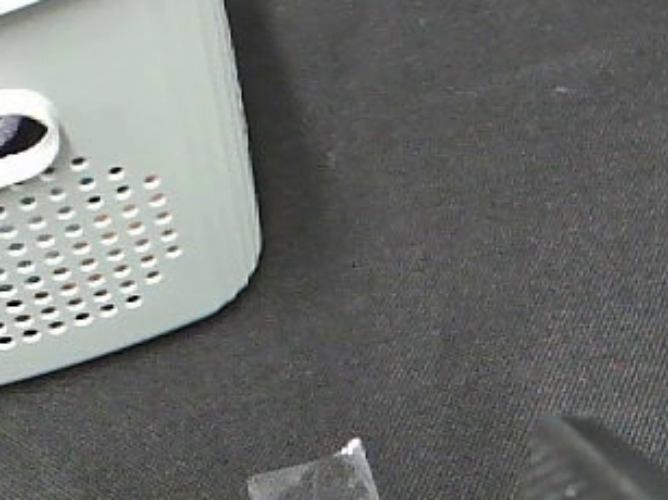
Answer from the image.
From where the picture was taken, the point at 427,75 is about 0.52 meters away.
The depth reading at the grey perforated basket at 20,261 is 0.37 meters.
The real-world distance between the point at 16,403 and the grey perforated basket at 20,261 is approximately 0.08 meters.
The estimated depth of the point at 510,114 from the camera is 0.50 meters.
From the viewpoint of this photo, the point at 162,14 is 0.31 meters away.
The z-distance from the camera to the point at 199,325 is 0.44 meters.
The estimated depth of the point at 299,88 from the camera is 0.52 meters.
